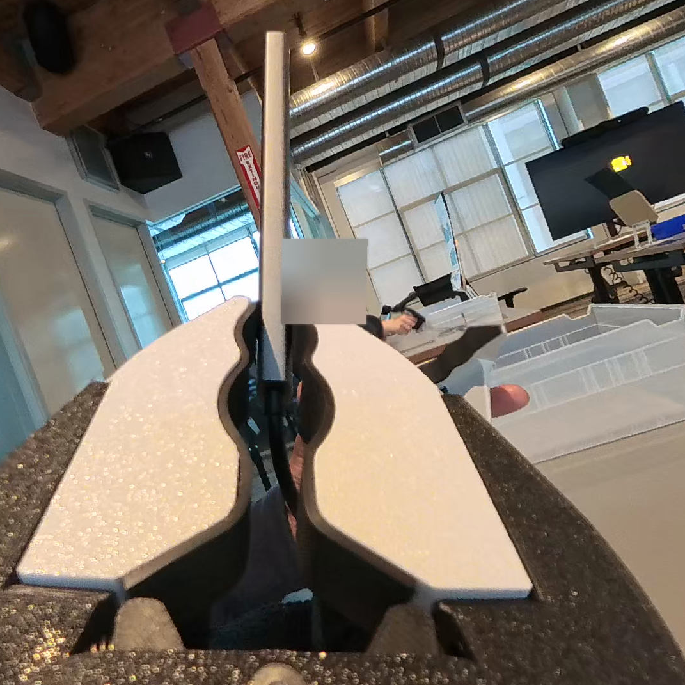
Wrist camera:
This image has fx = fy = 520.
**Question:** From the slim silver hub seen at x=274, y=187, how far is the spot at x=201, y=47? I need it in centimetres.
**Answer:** The actual distance between the slim silver hub seen at x=274, y=187 and the spot at x=201, y=47 is close to 358.3 cm.

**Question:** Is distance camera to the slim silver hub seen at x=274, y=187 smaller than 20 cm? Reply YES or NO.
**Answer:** YES

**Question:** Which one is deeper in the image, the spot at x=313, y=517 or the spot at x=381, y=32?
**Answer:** As for the spot at x=381, y=32 and the spot at x=313, y=517, the farther away is the spot at x=381, y=32.

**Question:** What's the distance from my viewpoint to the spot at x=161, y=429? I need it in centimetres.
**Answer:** The spot at x=161, y=429 lies at roughly 8.2 cm from the camera.

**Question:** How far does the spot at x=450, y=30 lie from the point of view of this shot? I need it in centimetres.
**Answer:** The spot at x=450, y=30 appears at a camera distance of 460.5 cm.

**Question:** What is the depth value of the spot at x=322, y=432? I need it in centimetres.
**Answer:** The scene depth at the spot at x=322, y=432 is 9.0 cm.

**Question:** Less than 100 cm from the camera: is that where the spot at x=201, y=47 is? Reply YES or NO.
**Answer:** NO

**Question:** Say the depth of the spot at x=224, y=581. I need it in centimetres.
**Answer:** The spot at x=224, y=581 has a depth from the camera of 7.4 cm.

